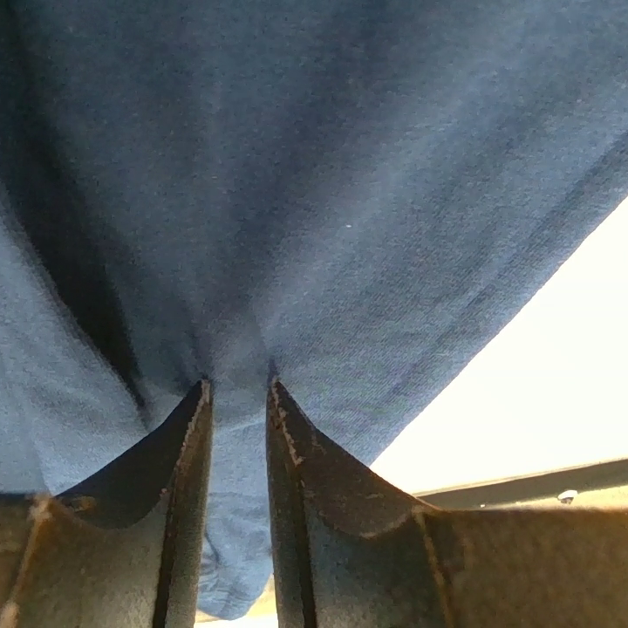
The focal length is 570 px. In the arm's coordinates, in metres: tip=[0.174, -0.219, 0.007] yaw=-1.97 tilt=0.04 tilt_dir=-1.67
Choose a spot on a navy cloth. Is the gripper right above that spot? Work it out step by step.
Navy cloth: pixel (41, 206)
Where the gripper would land: (237, 391)
Offset right in the image ≈ -0.037 m
Offset up in the image ≈ 0.059 m
Image right, in the arm's axes = (cos(yaw), sin(yaw)) = (cos(-1.97), sin(-1.97)) = (-0.389, -0.921)
Image up, in the arm's axes = (-sin(yaw), cos(yaw)) = (0.921, -0.389)
Move = offset right × image right + offset up × image up = -0.037 × (-0.389, -0.921) + 0.059 × (0.921, -0.389) = (0.069, 0.011) m
Target = tip + move = (0.174, -0.219) + (0.069, 0.011) = (0.243, -0.208) m
Distance to move = √(0.069² + 0.011²) = 0.070 m
Lined up (within 0.02 m)? 0.070 ≥ 0.02, so no
